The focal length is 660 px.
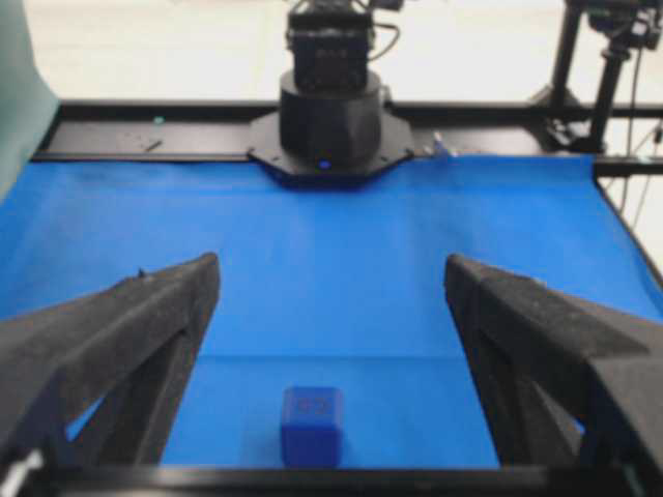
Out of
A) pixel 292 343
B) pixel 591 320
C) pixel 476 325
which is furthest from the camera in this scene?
pixel 292 343

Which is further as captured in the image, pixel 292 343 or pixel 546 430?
pixel 292 343

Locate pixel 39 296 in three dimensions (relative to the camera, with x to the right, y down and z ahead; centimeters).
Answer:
(-25.2, 4.7, 59.3)

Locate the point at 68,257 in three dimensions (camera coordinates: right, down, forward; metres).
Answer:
(-0.246, 0.013, 0.645)

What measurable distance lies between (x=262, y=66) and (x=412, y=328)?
222.3cm

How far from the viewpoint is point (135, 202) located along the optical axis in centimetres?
73.0

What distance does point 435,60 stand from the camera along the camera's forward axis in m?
2.575

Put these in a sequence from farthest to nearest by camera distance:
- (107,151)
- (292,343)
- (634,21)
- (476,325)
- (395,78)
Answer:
(395,78) → (107,151) → (634,21) → (292,343) → (476,325)

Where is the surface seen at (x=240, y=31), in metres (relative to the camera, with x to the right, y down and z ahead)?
(-0.362, -0.972, 3.007)

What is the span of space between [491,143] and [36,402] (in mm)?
830

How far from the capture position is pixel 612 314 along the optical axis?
0.363 feet

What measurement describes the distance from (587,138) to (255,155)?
42.9cm

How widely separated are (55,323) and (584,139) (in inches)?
33.33

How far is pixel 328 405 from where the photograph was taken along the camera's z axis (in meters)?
0.432

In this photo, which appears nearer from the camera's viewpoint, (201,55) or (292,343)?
(292,343)

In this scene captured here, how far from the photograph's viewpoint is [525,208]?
72.3cm

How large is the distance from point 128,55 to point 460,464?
261.7cm

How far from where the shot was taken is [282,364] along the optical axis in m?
0.520

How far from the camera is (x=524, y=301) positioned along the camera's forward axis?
4.71 inches

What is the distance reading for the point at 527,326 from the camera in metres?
0.110

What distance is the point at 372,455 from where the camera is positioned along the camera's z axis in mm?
448

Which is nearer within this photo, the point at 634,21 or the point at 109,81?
the point at 634,21

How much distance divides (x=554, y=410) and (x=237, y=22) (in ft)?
10.529
